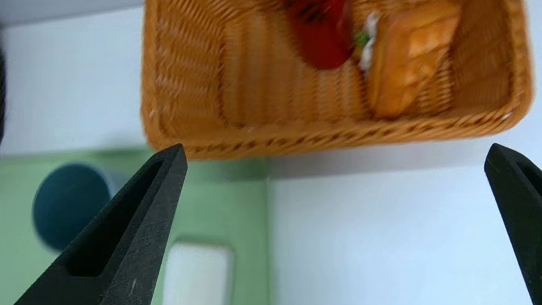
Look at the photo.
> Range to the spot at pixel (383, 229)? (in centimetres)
The spot at pixel (383, 229) sits about 34.6 cm away.
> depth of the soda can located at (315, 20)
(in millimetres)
It's 291 mm away.
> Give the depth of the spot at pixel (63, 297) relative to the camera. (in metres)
Around 0.069 m.
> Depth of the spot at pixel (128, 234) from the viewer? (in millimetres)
The camera is 83 mm from the spot at pixel (128, 234).
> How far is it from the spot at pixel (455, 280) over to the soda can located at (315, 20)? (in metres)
About 0.244 m.
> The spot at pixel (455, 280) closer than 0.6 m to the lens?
yes
